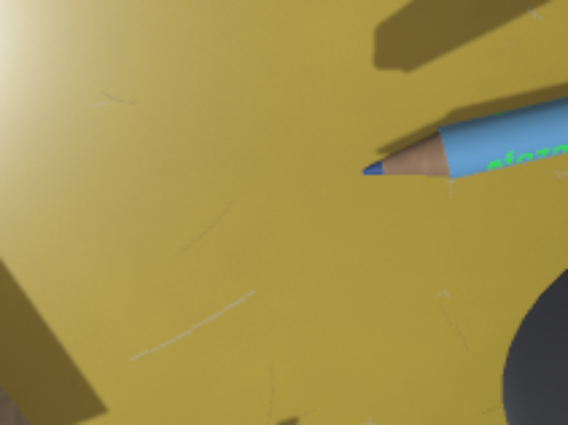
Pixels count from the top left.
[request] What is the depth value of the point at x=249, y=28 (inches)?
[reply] Roughly 6.8 in from the viewpoint.
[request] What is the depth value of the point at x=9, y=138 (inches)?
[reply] Roughly 7.3 in from the viewpoint.
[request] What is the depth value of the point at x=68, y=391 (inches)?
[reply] Roughly 8.6 in from the viewpoint.
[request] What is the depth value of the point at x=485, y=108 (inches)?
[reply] Roughly 7.1 in from the viewpoint.
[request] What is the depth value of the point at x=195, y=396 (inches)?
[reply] Roughly 8.6 in from the viewpoint.
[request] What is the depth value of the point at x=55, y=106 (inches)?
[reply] Roughly 7.1 in from the viewpoint.
